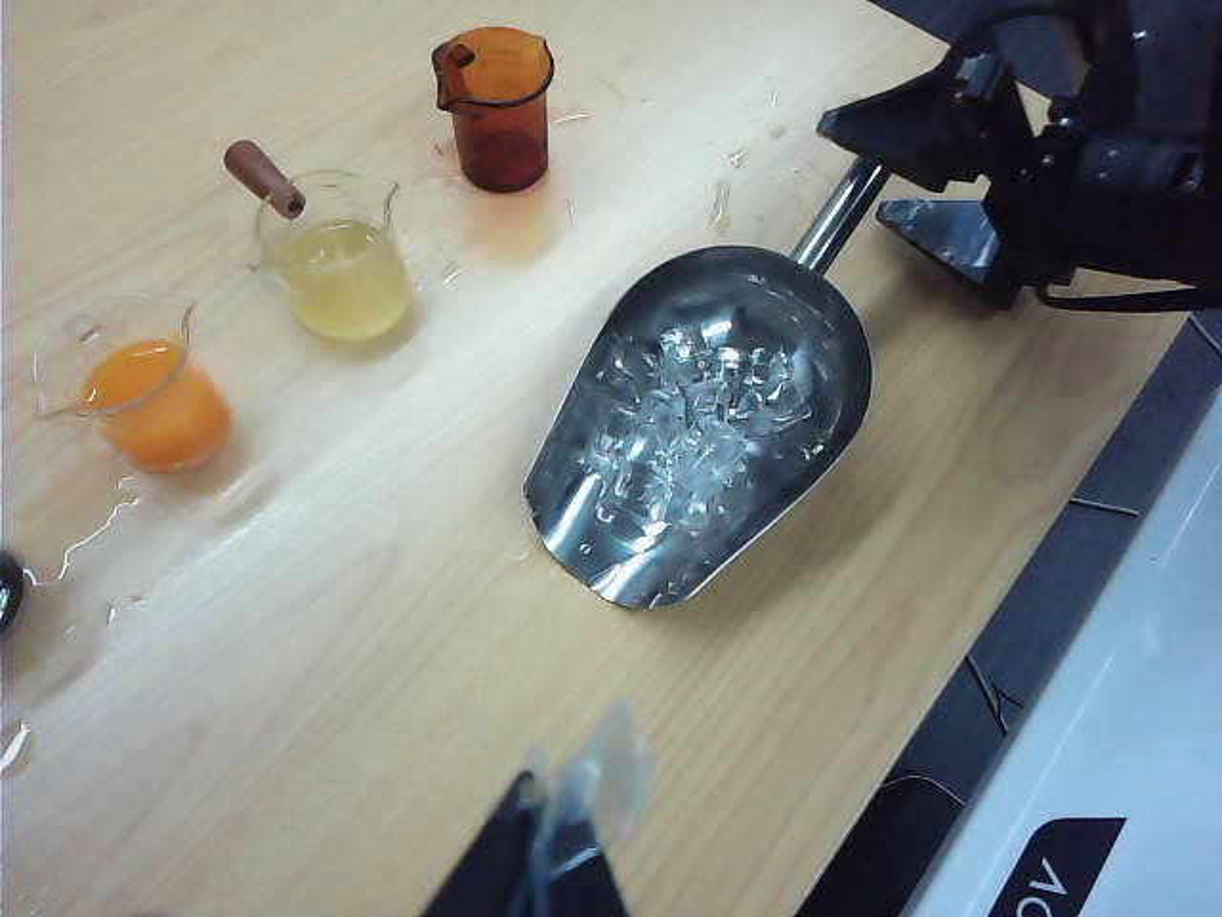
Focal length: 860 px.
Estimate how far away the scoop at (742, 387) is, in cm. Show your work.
Actual size ≈ 12.1 cm
Endpoints: (637, 282), (826, 471)
Size in pixels = √((826 − 637)² + (471 − 282)²) = 267 px
Depth = focal length × actual size ÷ size in pixels = 860 × 12.1 ÷ 267 = 39.0 cm
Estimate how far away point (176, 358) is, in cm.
37.4
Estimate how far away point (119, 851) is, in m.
0.323
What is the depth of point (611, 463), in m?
0.389
